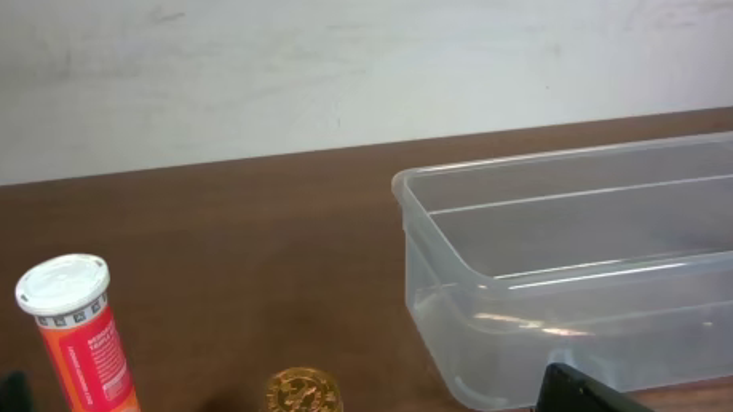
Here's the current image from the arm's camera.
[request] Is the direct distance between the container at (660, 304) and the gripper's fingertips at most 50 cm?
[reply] yes
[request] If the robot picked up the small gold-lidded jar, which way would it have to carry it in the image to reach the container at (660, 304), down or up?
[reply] up
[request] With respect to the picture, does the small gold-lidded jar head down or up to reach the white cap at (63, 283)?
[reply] up
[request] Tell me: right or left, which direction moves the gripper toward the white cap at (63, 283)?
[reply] left
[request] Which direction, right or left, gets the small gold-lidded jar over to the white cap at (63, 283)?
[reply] left
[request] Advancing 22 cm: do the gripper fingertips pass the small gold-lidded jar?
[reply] yes
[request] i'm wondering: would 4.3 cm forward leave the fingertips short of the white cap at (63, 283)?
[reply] yes
